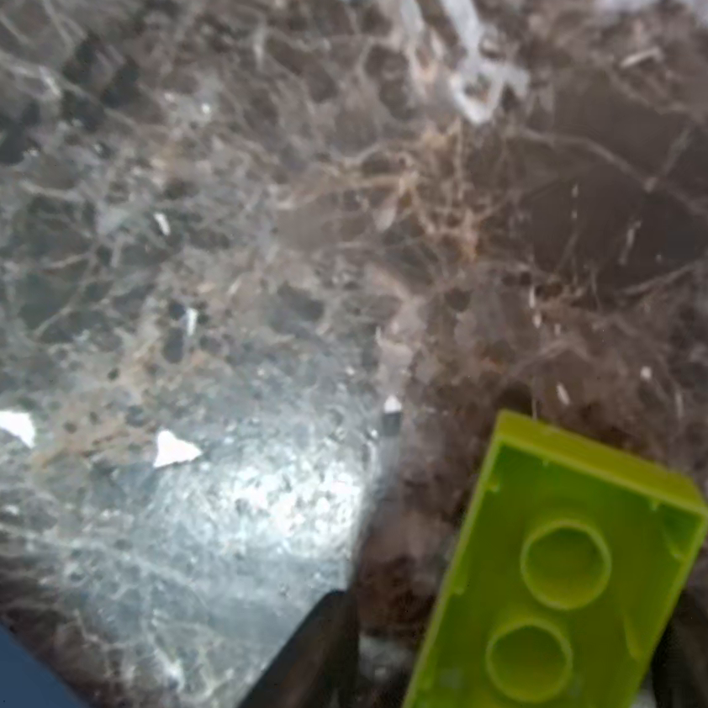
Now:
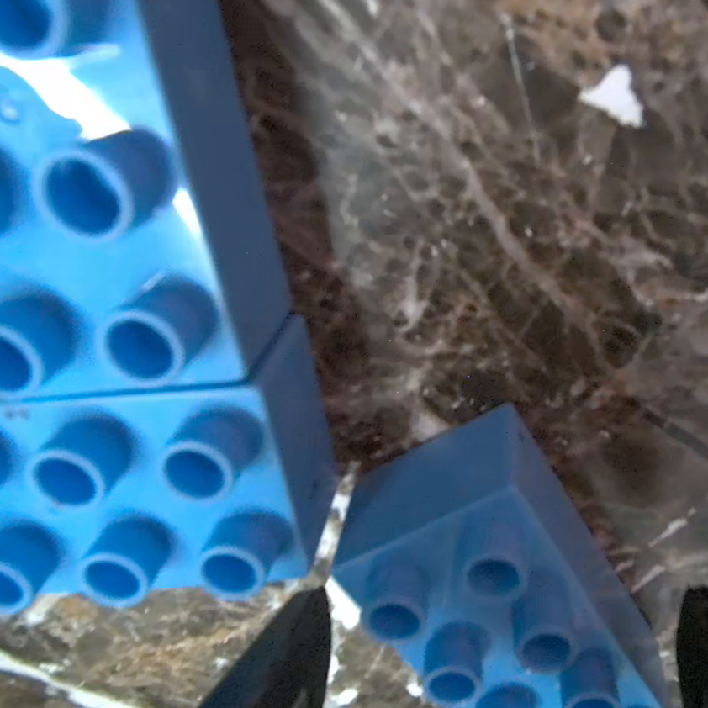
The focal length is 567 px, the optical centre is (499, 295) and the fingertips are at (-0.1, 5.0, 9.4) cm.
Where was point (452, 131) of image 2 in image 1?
[105, 542]
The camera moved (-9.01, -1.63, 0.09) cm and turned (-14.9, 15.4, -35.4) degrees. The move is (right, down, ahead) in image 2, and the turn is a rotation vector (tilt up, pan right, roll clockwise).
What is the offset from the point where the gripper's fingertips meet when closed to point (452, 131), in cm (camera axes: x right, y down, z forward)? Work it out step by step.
Same point in image 1: (105, 542)
Lens distortion: small
Corrected for the turn = (105, 542) rotated by (14.9, -15.4, 35.4) degrees = (-211, 43)
Disparity in x = -211 - 452 = -663 px
Pixels from centre = -211 - 499 = -710 px
Depth = (focal length * move right - pixels from centre * move ahead) / disparity = (567 * (-9.01) - (-710) * 0.09) / (-663) = (-5108.67 - (-63.9)) / (-663) = -5044.77 / (-663) = 7.6 cm
Right of the camera = (x - centre x) * depth / focal length = (452 - 499) * 7.6 / 567 = -0.6 cm
Down from the camera = (y - centre y) * depth / focal length = (131 - 295) * 7.6 / 567 = -2.2 cm
From the fingertips = (right, down, depth) - fingertips = (-0.6, -2.2, 7.6) - (-0.1, 5.0, 9.4) = (-0.5, -7.2, -1.8) cm
If I closed now, would that point be between the fingertips? no
